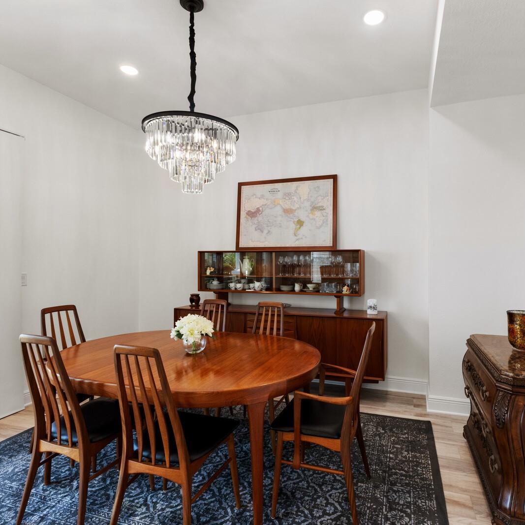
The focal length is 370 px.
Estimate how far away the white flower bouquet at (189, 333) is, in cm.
232.4
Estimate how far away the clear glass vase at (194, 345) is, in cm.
235.9
